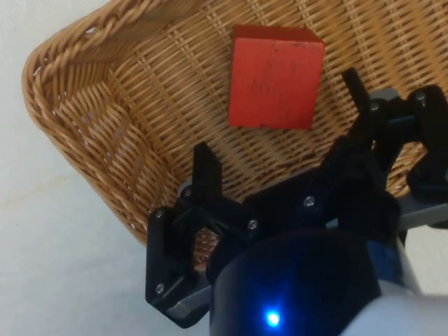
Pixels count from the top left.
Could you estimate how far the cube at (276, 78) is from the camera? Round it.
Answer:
The distance from the camera to the cube at (276, 78) is 24 cm.
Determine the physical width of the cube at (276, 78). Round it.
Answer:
To fit around the cube at (276, 78), the fingers should spread 5 cm.
